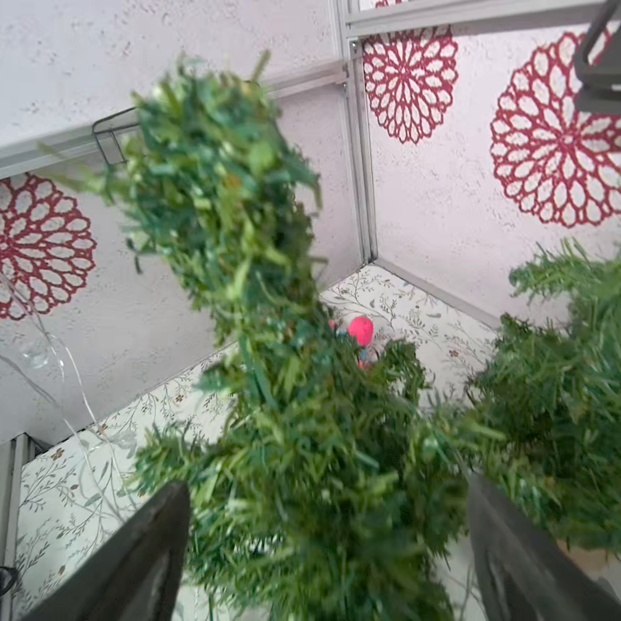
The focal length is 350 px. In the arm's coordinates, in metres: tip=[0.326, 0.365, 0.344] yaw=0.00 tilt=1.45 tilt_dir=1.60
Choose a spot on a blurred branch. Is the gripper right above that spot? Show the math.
Blurred branch: pixel (319, 430)
Going straight down, the gripper lands at: (349, 560)
Error right in the picture ≈ -0.005 m
Error up in the picture ≈ 0.024 m
Picture right, in the arm's axes = (cos(yaw), sin(yaw)) = (cos(0.00), sin(0.00)) = (1.000, 0.000)
Picture up, in the arm's axes = (-sin(yaw), cos(yaw)) = (0.000, 1.000)
Move = error right × picture right + error up × picture up = -0.005 × (1.000, 0.000) + 0.024 × (0.000, 1.000) = (-0.005, 0.024) m
Goal = tip + move = (0.326, 0.365) + (-0.005, 0.024) = (0.321, 0.389) m
Length of the move = √((-0.005)² + 0.024²) = 0.025 m
Lined up (within 0.02 m)? 0.025 ≥ 0.02, so no
